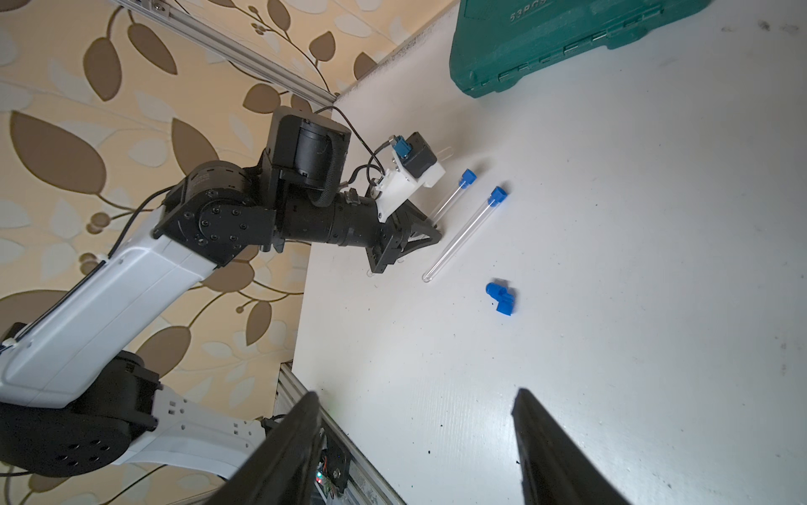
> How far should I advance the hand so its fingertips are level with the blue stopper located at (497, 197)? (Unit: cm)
26.0
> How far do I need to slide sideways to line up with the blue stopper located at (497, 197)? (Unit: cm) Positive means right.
10.0
